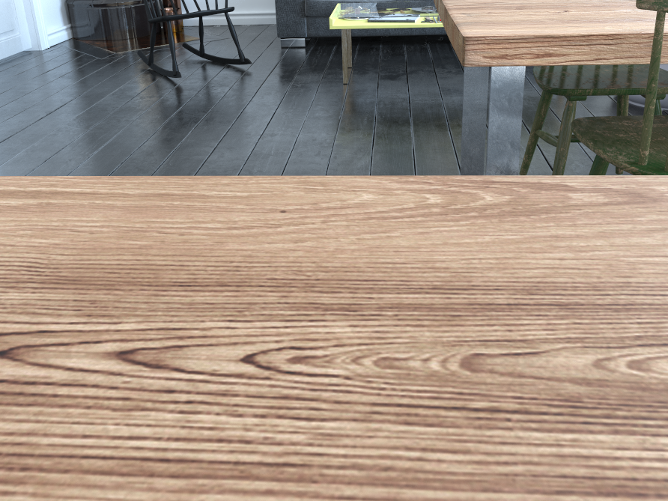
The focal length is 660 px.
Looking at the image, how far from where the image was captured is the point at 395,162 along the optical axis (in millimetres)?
2639

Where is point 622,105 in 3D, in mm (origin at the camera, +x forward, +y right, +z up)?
(2233, 1001, 500)

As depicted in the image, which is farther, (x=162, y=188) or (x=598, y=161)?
(x=598, y=161)

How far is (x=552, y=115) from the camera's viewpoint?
3.12 metres

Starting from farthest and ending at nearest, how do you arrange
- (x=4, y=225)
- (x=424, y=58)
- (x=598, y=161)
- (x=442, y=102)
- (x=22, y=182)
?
(x=424, y=58), (x=442, y=102), (x=598, y=161), (x=22, y=182), (x=4, y=225)

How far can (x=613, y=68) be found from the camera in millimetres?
2103

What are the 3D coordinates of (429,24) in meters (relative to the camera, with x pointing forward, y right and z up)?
(3.51, 0.53, 1.24)

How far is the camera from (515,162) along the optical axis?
1639 millimetres

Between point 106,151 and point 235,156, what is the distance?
0.59m

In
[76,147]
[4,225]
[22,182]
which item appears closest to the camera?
[4,225]

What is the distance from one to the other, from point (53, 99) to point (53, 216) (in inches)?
154

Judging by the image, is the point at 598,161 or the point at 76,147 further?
the point at 76,147

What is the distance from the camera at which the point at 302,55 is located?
4574 mm

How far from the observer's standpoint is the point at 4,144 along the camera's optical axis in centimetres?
302

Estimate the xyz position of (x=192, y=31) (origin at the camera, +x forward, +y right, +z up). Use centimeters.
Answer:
(566, -126, 193)

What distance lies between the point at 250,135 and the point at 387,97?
89 cm

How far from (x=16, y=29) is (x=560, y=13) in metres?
4.60

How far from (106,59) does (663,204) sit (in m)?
5.00

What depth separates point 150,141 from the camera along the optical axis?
9.77 feet

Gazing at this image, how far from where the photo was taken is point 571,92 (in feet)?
6.25

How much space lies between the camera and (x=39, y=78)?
420 centimetres

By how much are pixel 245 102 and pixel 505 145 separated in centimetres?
217

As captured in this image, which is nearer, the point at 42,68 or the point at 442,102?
the point at 442,102
